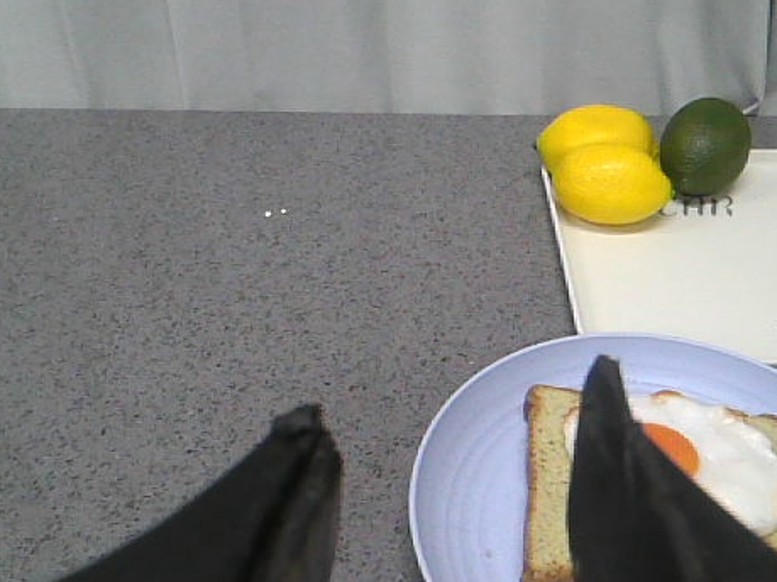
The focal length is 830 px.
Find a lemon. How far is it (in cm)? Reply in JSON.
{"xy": [613, 185], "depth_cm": 57.1}
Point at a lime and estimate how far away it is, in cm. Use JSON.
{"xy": [708, 134], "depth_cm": 60.6}
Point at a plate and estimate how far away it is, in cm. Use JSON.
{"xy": [466, 489], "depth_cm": 38.7}
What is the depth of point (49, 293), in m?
0.525
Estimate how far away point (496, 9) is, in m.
0.707
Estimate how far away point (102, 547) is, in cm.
37.2
